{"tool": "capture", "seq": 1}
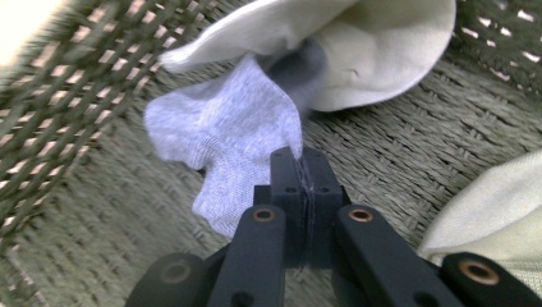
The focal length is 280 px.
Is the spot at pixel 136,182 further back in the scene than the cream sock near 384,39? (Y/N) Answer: Y
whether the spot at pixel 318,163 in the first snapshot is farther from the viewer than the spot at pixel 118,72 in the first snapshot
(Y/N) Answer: N
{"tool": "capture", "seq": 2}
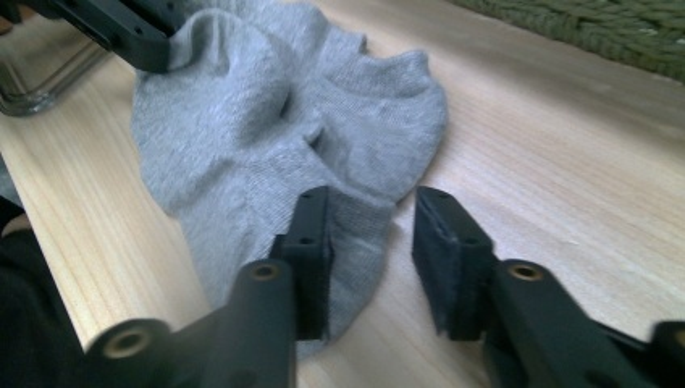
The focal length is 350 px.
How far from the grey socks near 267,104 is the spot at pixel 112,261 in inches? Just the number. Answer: 4
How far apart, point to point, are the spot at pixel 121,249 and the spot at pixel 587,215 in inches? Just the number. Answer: 7
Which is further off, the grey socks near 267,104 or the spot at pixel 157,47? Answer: spot at pixel 157,47
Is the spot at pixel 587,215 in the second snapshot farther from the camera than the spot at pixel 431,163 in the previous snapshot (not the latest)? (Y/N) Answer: N
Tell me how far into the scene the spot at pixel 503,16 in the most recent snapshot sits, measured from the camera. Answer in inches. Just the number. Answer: 5
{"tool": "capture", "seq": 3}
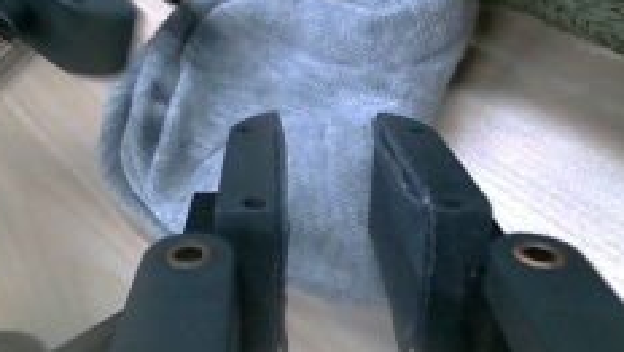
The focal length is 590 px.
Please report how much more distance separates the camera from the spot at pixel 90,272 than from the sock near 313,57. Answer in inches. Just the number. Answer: 1
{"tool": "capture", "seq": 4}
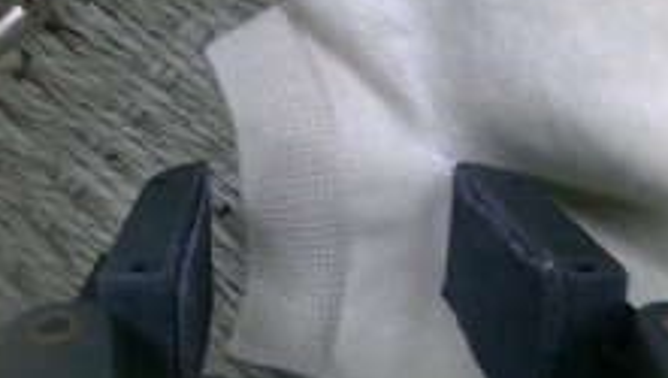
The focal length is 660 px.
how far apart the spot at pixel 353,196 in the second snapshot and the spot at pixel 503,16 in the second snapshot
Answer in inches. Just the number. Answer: 4
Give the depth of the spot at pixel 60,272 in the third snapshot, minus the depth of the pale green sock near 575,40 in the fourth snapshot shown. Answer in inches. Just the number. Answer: 3
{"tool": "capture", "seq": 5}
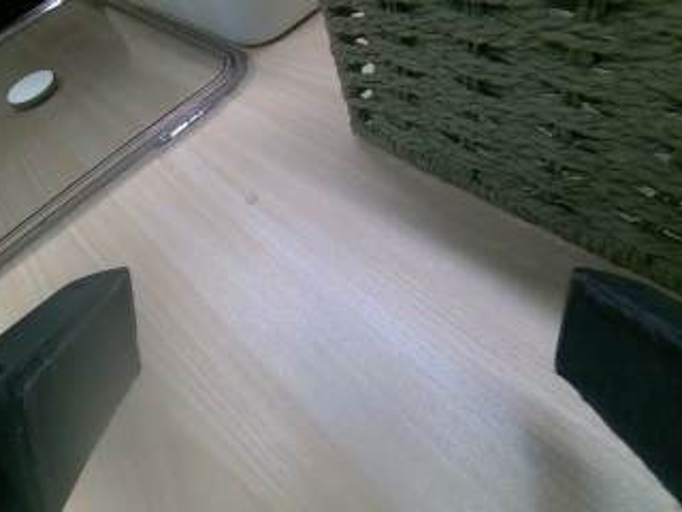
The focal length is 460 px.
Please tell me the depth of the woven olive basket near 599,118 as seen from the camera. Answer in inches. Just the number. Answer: 4
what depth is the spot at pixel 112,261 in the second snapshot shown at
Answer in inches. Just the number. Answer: 6
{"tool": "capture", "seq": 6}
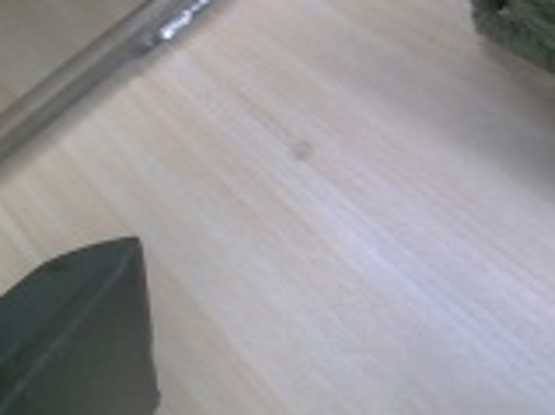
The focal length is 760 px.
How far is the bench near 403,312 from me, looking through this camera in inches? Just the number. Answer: 6
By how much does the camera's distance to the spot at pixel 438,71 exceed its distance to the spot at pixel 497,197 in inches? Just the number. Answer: 1
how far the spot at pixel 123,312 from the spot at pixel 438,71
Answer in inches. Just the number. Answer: 5
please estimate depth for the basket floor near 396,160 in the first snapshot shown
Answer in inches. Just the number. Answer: 5
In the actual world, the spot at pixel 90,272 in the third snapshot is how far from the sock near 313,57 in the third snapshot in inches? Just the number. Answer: 3
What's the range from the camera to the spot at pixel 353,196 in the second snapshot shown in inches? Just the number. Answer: 4
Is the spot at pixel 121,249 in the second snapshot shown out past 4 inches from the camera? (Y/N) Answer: Y
